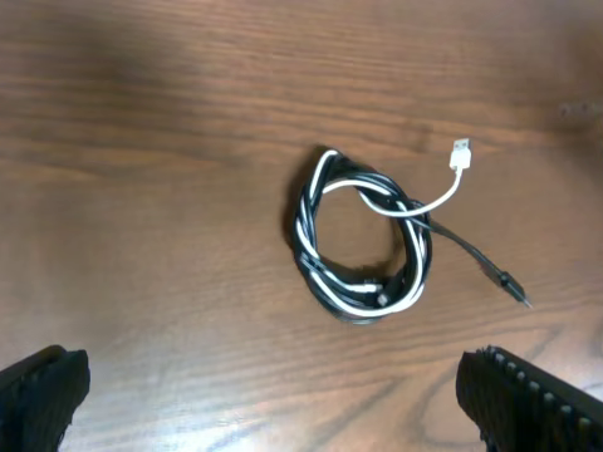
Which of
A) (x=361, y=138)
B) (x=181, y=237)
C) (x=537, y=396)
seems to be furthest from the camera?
(x=361, y=138)

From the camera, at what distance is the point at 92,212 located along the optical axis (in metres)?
0.254

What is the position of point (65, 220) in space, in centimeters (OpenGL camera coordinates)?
(-14.9, 0.4, -24.7)

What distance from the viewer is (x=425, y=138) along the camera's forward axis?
0.378 m

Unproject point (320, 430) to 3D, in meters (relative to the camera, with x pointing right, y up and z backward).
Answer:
(0.014, -0.149, -0.298)

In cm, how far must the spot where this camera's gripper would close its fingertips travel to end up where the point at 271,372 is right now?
20.7

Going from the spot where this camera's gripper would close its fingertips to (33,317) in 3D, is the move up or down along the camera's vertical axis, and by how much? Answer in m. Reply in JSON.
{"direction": "down", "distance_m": 0.021}

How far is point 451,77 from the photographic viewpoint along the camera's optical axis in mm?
403

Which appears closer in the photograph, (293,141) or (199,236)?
(199,236)

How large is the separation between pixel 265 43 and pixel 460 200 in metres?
0.222

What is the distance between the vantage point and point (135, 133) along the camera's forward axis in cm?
27.3

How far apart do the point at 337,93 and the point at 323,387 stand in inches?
9.27

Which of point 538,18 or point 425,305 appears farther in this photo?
point 538,18

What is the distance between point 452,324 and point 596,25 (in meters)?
0.428

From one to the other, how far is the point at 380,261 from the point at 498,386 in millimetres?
252

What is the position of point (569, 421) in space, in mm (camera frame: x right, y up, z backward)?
(44, -32, -69)

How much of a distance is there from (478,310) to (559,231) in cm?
14.2

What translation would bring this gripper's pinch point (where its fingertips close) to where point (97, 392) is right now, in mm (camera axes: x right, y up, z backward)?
(-119, -69, -147)

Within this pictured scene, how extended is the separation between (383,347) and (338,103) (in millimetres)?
203

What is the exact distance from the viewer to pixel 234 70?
0.310 meters

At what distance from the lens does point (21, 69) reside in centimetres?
24.8

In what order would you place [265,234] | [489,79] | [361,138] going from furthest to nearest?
[489,79] → [361,138] → [265,234]

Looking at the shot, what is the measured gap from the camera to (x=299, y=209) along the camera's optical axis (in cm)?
29.6

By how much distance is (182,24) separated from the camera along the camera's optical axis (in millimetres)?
298

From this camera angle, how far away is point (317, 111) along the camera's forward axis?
1.099ft

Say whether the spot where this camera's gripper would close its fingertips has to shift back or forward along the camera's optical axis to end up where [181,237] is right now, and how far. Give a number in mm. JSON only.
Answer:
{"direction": "forward", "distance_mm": 181}
